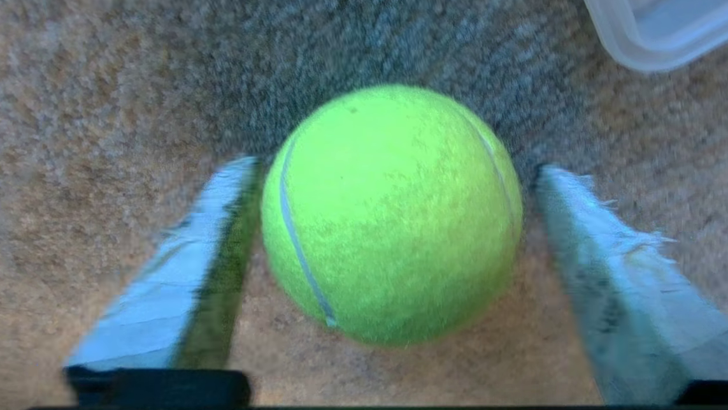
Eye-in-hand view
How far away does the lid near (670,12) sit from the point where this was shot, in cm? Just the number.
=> 10.3
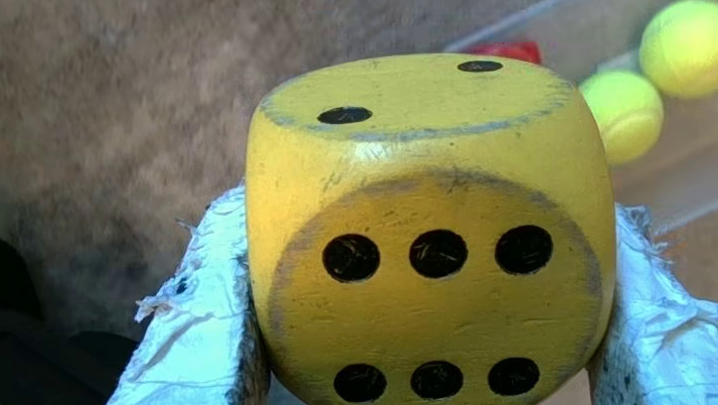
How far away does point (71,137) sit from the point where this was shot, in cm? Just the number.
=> 51.8
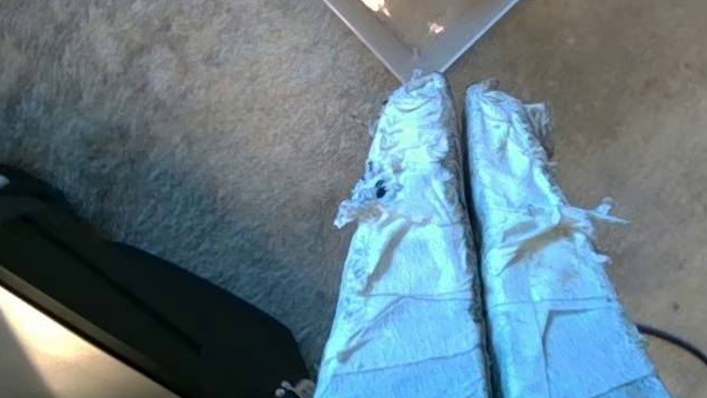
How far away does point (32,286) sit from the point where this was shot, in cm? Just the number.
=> 36.8
